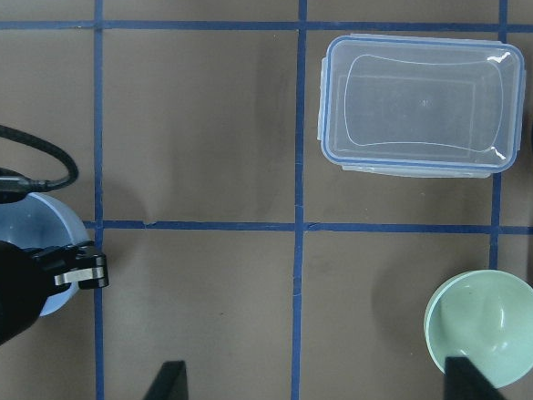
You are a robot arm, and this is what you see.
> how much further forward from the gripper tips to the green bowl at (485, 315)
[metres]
0.347 m
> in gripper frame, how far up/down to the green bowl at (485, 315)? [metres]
down by 0.097 m
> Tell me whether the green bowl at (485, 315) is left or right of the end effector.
right
